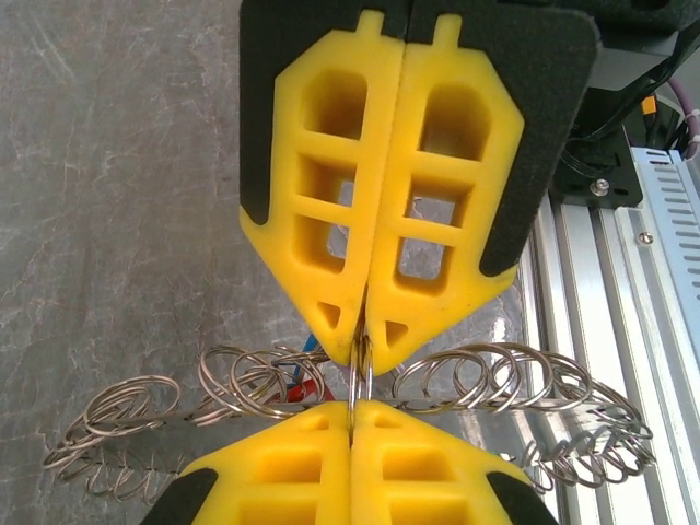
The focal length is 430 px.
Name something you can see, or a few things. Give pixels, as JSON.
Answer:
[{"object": "ring", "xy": [363, 377]}]

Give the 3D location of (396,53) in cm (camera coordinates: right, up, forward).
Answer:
(0.8, 3.2, 6.5)

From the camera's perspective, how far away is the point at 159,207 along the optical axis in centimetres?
33.1

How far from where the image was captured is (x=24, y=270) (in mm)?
300

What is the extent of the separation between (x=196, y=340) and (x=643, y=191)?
1.193ft

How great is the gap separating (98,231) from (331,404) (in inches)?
11.70

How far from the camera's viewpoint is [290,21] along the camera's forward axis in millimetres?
67

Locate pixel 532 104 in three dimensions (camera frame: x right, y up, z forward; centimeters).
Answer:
(2.8, 2.4, 6.3)

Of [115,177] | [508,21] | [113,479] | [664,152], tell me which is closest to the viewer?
[508,21]

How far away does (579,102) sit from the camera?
6.2 centimetres

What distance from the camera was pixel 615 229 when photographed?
0.330 metres

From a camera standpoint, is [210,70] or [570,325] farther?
[210,70]

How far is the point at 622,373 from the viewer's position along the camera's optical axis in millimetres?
273

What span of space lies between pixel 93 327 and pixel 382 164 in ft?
0.902

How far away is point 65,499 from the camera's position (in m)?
0.230

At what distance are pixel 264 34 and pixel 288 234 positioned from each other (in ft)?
0.112

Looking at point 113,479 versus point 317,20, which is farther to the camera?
point 113,479

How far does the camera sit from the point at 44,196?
1.097 feet
